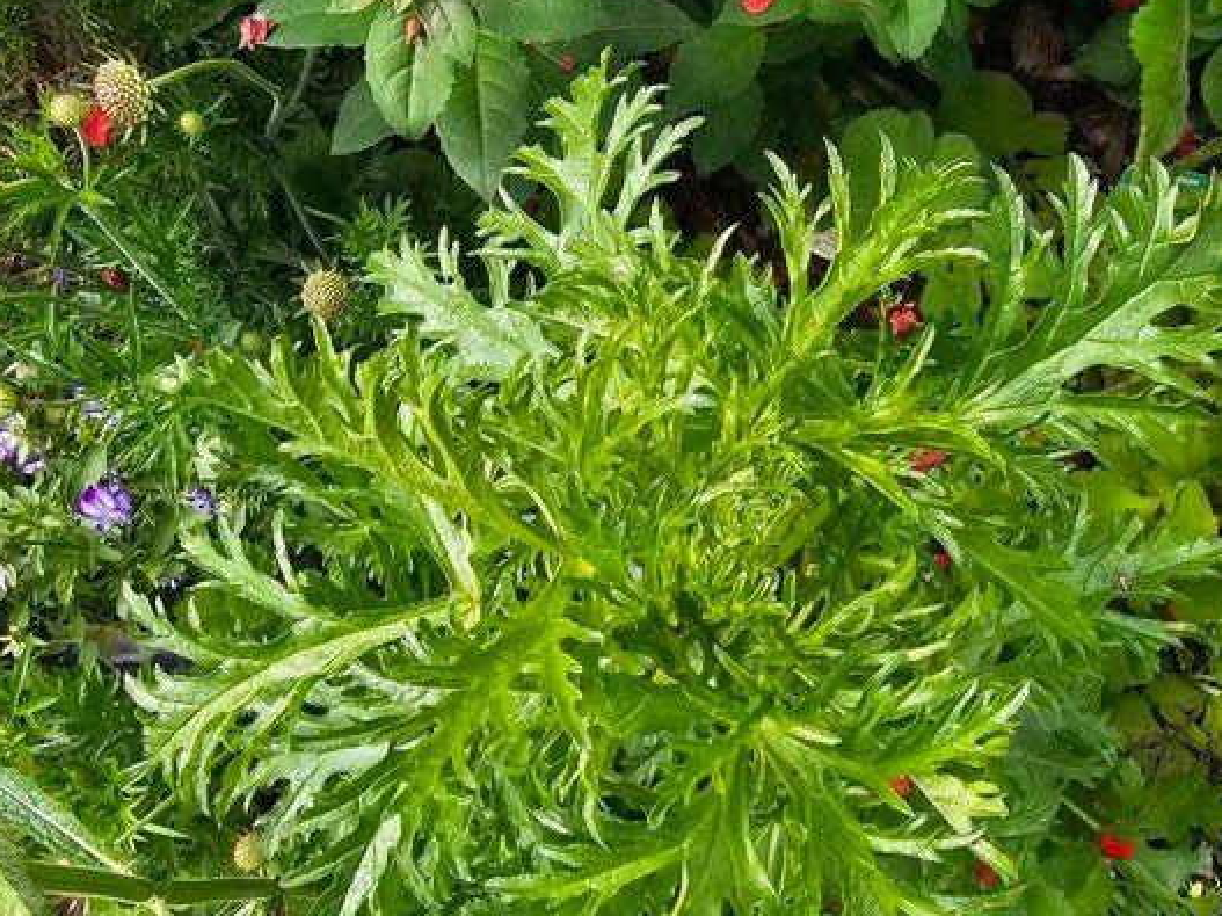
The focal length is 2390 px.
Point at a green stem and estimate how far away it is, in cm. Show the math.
Position in the image: (144, 887)
Edge pixels: (28, 877), (277, 893)
Apparent size = √((277 − 28)² + (893 − 877)²) = 250 px
Actual size ≈ 7.0 cm
Depth = focal length × actual size / apparent size = 2390 × 7.0 / 250 = 66.9 cm
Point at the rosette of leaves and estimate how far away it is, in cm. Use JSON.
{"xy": [708, 645], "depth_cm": 74.1}
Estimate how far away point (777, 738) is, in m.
0.717
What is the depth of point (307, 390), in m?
0.685
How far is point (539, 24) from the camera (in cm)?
86.2
